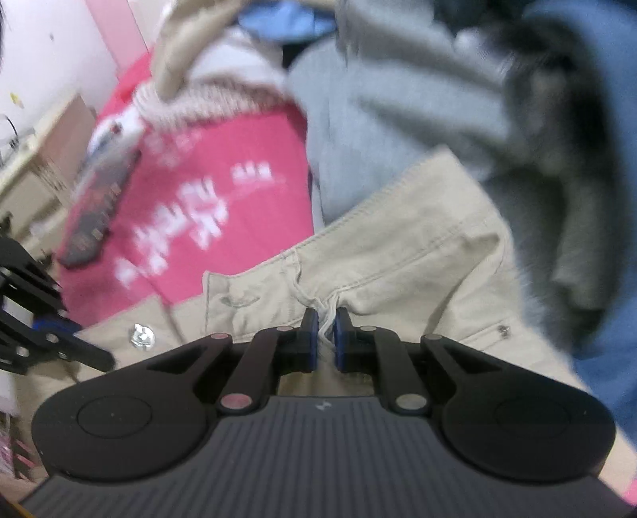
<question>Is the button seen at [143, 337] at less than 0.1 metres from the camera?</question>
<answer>Nope</answer>
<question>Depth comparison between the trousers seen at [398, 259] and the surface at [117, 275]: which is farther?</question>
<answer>My answer is the surface at [117, 275].</answer>
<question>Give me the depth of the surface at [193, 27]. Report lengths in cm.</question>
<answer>Roughly 22.8 centimetres.</answer>
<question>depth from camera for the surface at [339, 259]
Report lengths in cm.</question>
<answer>Approximately 14.0 centimetres.</answer>
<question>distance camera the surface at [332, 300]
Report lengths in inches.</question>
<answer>It's roughly 5.2 inches from the lens.</answer>
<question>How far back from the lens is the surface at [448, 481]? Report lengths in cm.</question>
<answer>3.8 centimetres, roughly.</answer>
